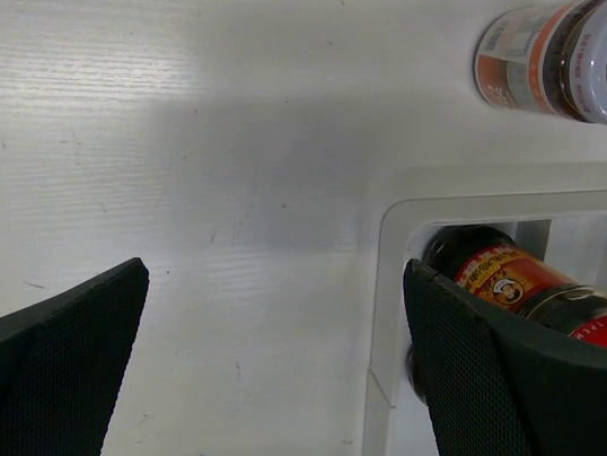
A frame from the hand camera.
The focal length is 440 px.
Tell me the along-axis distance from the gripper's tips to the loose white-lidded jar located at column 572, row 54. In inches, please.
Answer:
4.1 inches or so.
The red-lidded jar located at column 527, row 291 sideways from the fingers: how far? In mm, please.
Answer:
Around 127 millimetres to the right.
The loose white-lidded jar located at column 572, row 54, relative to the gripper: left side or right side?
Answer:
Right!
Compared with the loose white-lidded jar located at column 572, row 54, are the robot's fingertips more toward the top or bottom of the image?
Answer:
The robot's fingertips are closer to the bottom edge than the loose white-lidded jar located at column 572, row 54.
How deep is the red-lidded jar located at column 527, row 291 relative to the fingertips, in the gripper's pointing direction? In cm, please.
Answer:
Looks like 3.2 centimetres.
